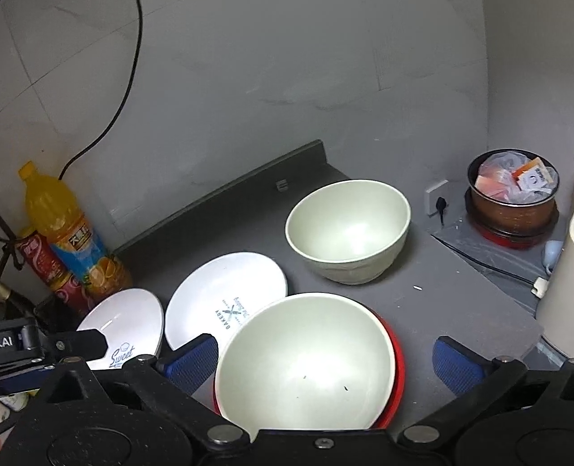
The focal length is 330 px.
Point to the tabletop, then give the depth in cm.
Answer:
(441, 302), 33.1 centimeters
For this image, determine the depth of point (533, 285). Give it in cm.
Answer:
approximately 50.6 centimeters
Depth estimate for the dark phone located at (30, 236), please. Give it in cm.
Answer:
I can't answer that: there isn't a dark phone in the photo.
